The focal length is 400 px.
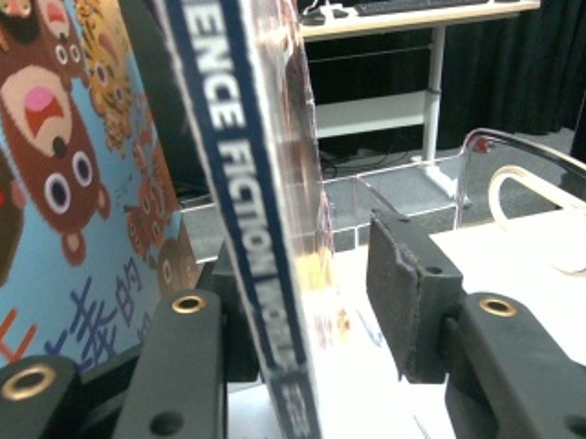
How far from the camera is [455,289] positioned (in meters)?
0.076

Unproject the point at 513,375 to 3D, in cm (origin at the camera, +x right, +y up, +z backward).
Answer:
(3.1, -2.2, -5.6)

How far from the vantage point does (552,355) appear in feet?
0.199

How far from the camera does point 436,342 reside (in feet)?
0.261

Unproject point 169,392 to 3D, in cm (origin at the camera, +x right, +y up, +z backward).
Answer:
(-1.7, -2.3, -5.3)

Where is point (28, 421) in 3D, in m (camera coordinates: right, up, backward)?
(-0.033, -0.025, -0.049)

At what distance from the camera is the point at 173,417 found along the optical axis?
0.050 m

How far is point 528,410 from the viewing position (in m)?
0.050

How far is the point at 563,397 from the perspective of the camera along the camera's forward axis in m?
0.052

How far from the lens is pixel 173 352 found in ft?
0.199

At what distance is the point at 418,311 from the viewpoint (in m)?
0.077

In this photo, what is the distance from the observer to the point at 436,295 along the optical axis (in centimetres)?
7.6
